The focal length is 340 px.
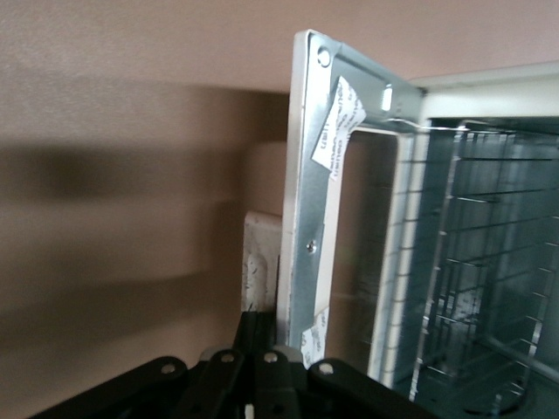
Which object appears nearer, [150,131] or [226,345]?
[226,345]

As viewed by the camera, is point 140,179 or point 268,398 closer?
point 268,398

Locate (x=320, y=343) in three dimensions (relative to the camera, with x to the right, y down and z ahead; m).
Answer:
(0.018, 0.063, 0.158)

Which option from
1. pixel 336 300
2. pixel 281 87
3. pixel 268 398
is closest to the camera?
pixel 268 398

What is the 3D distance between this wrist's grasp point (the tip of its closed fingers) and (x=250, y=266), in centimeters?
2.8

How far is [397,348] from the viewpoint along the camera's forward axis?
296mm

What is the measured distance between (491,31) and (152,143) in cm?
35.3

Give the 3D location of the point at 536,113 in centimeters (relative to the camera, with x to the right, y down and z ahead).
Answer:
(13.8, -5.3, 18.1)

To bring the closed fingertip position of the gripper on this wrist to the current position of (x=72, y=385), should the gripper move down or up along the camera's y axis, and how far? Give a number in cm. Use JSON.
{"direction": "down", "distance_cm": 5.2}

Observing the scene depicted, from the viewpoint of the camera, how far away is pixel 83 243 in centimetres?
18.6

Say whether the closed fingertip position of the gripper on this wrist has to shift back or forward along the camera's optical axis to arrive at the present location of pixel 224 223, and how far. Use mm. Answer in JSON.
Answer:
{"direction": "forward", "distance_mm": 74}

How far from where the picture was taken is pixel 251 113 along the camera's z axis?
22.2 centimetres

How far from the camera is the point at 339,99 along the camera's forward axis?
0.143 m

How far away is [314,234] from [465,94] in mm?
151

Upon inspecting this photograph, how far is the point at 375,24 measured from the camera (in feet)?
0.853

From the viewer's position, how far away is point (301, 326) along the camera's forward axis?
14.5 cm

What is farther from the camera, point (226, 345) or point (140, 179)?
point (140, 179)

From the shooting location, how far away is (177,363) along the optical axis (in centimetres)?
10.6

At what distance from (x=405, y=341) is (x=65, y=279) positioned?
272 mm

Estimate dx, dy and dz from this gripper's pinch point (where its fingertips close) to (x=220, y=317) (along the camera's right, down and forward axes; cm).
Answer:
(-3.6, 2.5, 8.9)

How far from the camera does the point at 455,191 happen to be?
0.290 metres

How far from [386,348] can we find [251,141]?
8.45 inches

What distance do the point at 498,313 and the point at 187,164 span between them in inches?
14.99

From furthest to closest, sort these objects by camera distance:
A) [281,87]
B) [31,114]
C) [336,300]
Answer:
1. [336,300]
2. [281,87]
3. [31,114]

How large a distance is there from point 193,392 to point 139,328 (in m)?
0.151

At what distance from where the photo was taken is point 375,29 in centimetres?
26.1

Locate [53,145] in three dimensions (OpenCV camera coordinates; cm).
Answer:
(-11.7, -3.3, 16.9)
